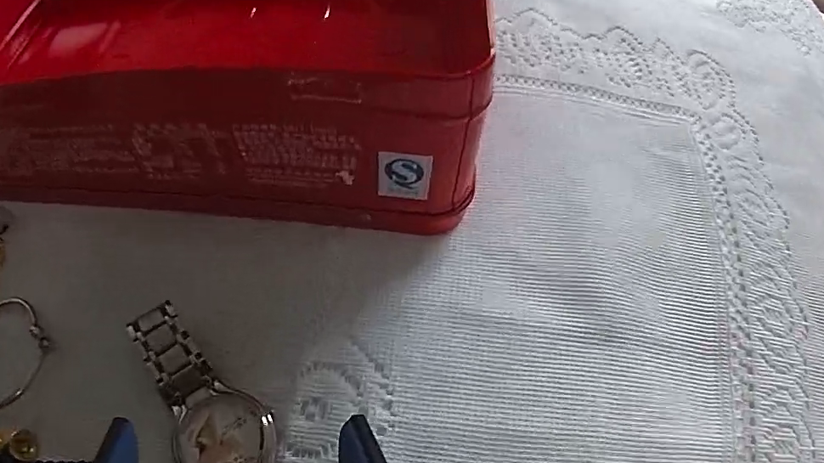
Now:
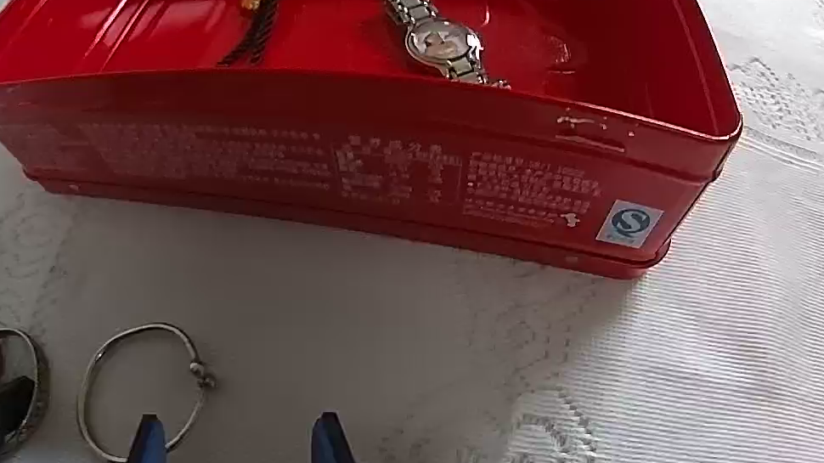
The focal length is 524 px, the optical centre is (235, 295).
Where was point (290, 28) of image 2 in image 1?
[149, 42]
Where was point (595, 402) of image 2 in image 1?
[390, 348]
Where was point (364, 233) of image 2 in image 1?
[182, 211]
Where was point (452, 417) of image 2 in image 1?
[247, 365]
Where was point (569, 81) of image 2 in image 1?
[397, 64]
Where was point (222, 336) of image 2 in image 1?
[61, 306]
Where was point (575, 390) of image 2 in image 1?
[369, 337]
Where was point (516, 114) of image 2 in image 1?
[253, 84]
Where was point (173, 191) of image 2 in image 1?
[29, 187]
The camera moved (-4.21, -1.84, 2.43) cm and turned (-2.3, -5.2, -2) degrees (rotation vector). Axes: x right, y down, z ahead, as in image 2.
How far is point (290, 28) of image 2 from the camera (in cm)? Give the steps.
In image 1: (149, 42)
Lens distortion: too large to triangulate
Depth: about 21.4 cm
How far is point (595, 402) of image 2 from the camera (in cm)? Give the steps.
In image 1: (390, 348)
Lens distortion: too large to triangulate
Depth: about 11.9 cm
